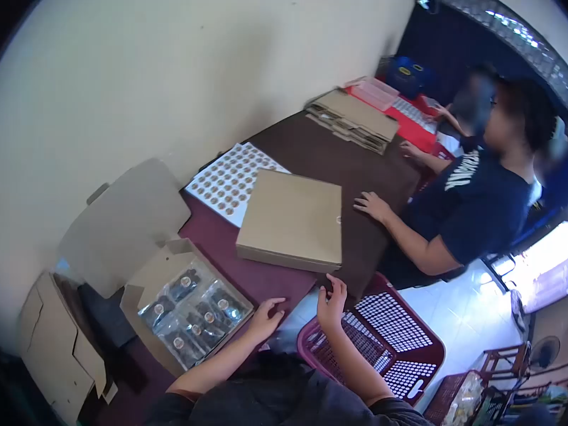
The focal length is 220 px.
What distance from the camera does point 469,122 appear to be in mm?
1234

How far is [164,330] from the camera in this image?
51.8 centimetres

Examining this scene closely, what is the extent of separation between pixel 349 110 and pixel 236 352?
1228 millimetres

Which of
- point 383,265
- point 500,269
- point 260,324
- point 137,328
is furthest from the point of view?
point 500,269

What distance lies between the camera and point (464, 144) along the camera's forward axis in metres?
1.296

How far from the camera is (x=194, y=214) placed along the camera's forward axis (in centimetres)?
77.8

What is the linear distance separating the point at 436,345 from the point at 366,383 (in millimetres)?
580

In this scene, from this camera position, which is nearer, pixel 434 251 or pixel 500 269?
pixel 434 251

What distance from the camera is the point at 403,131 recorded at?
1239 mm

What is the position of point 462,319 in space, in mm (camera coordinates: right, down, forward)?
(1644, 998, 1332)

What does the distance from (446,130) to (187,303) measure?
2.103m

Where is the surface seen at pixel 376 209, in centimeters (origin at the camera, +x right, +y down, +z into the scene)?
(33.3, -1.5, 73.8)

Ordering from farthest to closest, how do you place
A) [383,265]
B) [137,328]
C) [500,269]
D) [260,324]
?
1. [500,269]
2. [383,265]
3. [137,328]
4. [260,324]

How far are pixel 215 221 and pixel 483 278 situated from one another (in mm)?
2678

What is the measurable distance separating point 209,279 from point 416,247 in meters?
0.639

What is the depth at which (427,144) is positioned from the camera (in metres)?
1.277

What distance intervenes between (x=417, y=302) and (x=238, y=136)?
184.6cm

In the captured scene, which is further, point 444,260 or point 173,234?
point 173,234

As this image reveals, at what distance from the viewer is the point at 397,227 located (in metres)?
0.628

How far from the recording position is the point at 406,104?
1.593 metres

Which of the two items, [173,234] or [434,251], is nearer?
[434,251]

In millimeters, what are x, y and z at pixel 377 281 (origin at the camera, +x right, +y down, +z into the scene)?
(341, 253, 724)

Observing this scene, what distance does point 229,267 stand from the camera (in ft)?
2.307
